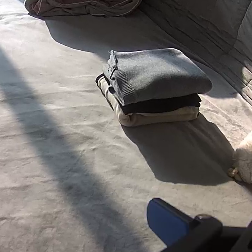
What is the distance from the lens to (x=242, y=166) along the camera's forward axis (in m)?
0.48

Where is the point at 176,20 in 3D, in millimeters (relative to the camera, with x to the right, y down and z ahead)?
(214, -404, 971)

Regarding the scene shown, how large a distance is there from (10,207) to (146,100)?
0.987 feet

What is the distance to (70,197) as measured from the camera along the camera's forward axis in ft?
1.23

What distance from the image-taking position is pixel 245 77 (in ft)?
2.37

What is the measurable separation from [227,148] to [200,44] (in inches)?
18.15

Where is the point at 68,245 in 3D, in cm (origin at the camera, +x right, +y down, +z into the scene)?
(-6.9, 15.6, 31.5)

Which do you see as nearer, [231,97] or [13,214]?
[13,214]

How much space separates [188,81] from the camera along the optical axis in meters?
0.52

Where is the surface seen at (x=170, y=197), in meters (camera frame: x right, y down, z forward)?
(0.075, 0.112, 0.413)

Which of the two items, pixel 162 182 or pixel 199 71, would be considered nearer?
pixel 162 182

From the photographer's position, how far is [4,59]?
645mm

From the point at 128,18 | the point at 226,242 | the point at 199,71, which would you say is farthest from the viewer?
the point at 128,18

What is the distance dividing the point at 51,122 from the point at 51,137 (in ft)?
0.14

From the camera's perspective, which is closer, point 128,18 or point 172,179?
point 172,179

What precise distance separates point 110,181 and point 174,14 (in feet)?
2.67

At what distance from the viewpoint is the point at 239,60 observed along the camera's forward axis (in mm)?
758

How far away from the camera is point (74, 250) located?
0.31m

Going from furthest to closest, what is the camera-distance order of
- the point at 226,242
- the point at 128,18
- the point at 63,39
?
the point at 128,18, the point at 63,39, the point at 226,242

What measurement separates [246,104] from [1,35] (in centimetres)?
77.4

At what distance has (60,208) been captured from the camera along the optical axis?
0.35m

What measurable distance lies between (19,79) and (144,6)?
29.92 inches

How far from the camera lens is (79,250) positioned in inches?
12.33
